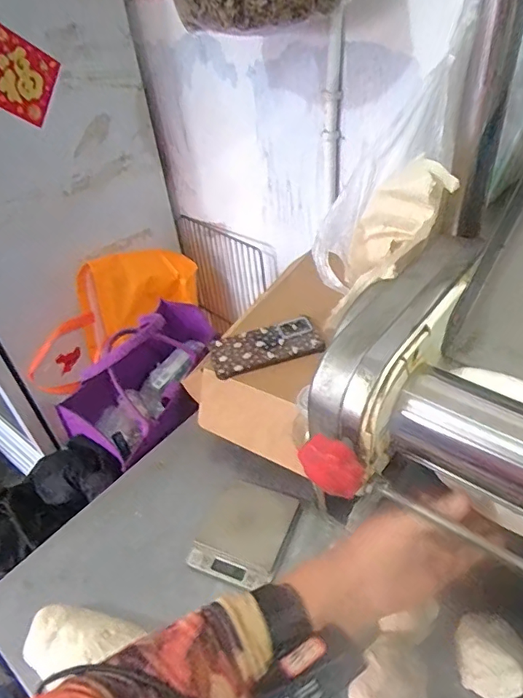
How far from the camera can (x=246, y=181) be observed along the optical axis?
108.4 centimetres

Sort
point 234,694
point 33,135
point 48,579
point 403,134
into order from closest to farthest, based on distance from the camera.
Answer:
1. point 234,694
2. point 403,134
3. point 48,579
4. point 33,135

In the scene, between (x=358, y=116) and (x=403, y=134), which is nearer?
(x=403, y=134)

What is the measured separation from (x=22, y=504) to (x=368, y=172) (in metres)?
0.715

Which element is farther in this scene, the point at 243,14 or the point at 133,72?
the point at 133,72

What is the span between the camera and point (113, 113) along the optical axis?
104.9 centimetres

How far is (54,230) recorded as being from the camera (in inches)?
43.06

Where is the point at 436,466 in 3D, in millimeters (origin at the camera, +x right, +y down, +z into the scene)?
(130, 88, 370)

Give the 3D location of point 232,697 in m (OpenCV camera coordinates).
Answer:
(-0.018, 0.223, 0.319)

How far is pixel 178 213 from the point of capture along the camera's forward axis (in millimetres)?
1275

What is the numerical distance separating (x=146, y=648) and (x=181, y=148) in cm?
106.1

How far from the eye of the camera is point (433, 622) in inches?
20.54

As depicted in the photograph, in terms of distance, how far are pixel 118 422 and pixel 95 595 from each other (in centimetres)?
37.5

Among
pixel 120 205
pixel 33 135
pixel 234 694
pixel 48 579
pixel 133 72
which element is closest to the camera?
pixel 234 694

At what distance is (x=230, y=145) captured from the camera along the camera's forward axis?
1061mm

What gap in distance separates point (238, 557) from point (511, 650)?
304 millimetres

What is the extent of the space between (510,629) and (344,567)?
243mm

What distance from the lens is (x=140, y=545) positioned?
0.661m

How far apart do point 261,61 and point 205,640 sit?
2.952 ft

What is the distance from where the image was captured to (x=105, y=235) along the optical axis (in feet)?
4.092

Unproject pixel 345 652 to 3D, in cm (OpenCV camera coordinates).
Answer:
(5.3, 19.1, 31.4)

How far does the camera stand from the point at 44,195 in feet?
3.277
